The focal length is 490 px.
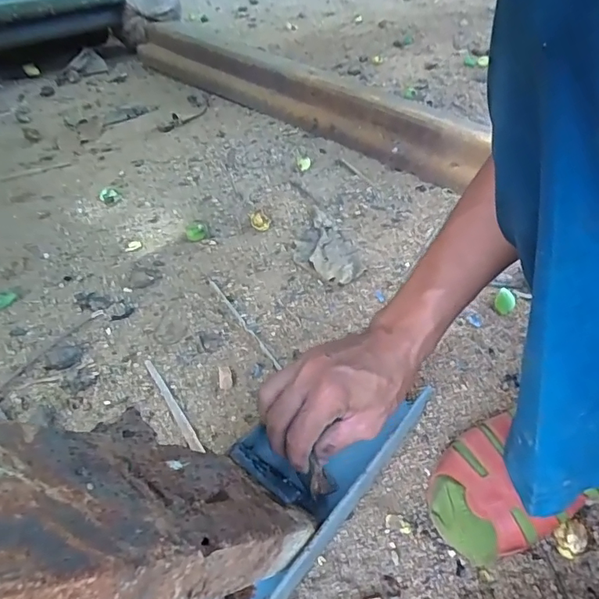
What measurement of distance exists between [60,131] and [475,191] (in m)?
0.803

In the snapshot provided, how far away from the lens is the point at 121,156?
2.719 ft

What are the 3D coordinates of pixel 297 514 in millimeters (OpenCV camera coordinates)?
(-1, 149, 336)

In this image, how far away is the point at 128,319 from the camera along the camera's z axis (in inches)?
21.59

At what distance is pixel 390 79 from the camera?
1.086 meters

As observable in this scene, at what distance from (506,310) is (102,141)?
0.728 m

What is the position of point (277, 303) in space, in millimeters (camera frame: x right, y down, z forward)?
(-25, 5, 574)

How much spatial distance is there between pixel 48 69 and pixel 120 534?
4.225ft

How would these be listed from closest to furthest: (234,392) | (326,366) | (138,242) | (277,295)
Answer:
(326,366) < (234,392) < (277,295) < (138,242)

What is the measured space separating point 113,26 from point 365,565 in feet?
4.299

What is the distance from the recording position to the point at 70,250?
0.635 metres

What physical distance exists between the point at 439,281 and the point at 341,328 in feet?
0.589

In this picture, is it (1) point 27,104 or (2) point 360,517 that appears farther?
(1) point 27,104

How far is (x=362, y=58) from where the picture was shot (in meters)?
1.206

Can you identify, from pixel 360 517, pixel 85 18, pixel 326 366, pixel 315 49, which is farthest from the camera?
pixel 315 49

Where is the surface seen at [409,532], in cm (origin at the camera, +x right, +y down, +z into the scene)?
(8.9, 18.8, 39.2)

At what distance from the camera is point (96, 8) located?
111.6 cm

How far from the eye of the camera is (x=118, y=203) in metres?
0.715

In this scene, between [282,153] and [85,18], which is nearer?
[282,153]

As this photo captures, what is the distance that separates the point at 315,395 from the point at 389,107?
62.2cm

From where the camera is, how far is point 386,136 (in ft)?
2.663

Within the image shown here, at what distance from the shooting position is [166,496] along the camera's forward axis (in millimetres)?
215

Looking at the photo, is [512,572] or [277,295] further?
[277,295]
